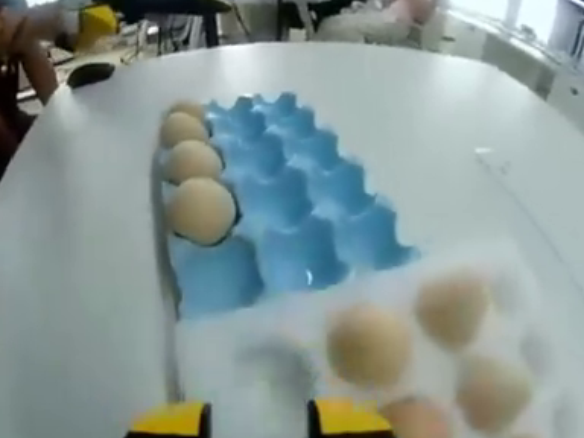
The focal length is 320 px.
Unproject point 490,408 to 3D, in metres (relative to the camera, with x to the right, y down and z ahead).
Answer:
(0.098, 0.085, 0.110)

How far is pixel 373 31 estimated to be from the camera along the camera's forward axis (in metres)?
1.806

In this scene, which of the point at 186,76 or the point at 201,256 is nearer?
the point at 201,256

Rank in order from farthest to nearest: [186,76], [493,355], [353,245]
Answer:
[186,76], [353,245], [493,355]

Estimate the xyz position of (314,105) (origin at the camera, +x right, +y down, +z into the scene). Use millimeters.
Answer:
(29, -141, 380)

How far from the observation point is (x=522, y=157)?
367 mm

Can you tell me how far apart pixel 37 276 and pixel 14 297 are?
0.026m

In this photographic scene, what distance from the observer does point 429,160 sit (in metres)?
0.317

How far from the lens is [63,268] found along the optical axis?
0.617ft

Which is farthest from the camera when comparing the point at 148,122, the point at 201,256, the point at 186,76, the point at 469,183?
the point at 186,76

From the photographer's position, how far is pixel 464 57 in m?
2.557

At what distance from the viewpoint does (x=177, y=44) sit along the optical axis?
1844mm

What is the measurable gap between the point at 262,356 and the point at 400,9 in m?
2.302

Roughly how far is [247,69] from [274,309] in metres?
0.434

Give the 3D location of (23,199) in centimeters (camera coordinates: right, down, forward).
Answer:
(-27.2, -2.8, 24.2)

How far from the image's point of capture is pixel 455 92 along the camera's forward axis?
0.504m

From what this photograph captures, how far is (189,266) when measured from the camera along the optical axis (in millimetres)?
170

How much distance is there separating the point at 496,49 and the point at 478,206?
301.3 cm

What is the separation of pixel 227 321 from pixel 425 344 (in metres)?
0.099

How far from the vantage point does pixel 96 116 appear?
0.360m

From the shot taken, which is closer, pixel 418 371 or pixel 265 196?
pixel 418 371

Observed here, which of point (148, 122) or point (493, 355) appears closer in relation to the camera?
point (493, 355)

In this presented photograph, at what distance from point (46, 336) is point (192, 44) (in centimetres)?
212.7
